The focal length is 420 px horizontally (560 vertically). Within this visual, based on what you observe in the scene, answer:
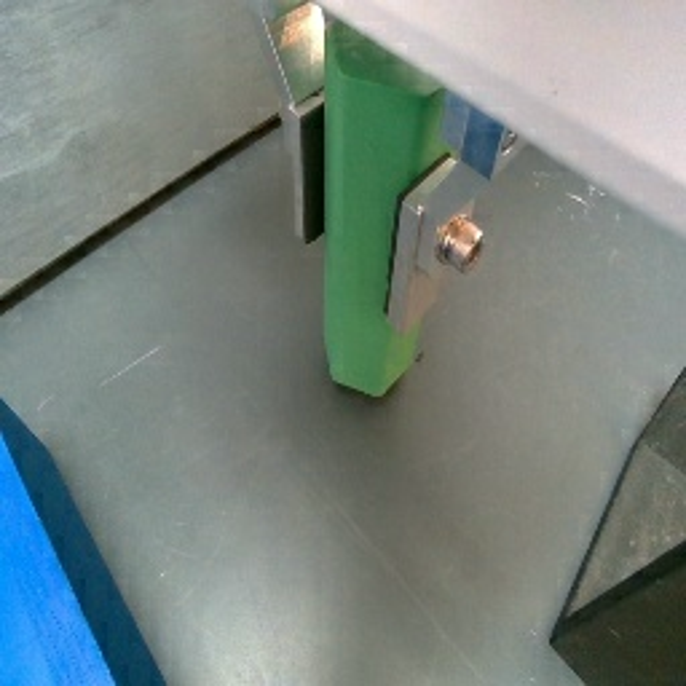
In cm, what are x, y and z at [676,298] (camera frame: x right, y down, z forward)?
(17.8, -1.8, 21.7)

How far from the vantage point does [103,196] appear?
0.227m

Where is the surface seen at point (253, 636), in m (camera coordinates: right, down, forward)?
(-0.028, 0.075, 0.143)

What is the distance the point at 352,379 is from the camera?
18.5 centimetres

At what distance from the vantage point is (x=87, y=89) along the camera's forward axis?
0.728 feet

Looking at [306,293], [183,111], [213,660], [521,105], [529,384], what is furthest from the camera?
[183,111]

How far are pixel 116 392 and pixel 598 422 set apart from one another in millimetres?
215

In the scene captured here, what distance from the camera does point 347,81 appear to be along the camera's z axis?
109mm

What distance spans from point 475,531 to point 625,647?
5.4 cm

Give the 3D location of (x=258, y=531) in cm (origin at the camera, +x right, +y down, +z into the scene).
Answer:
(-2.9, 5.3, 16.0)

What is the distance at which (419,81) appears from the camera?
0.107 m

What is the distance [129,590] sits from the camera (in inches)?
5.90

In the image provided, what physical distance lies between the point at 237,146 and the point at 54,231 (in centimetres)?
11.5

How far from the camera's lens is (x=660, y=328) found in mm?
207

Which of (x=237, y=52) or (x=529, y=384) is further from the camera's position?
(x=237, y=52)

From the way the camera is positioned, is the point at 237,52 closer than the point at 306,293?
No

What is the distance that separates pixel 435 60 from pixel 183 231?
0.200 m

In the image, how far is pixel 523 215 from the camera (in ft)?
0.807

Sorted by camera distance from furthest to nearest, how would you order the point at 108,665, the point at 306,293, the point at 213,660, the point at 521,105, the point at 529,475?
1. the point at 306,293
2. the point at 529,475
3. the point at 213,660
4. the point at 108,665
5. the point at 521,105

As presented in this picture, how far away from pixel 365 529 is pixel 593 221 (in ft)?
0.642

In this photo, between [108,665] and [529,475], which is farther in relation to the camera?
[529,475]

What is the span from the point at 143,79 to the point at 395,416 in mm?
200

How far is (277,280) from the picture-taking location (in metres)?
0.221
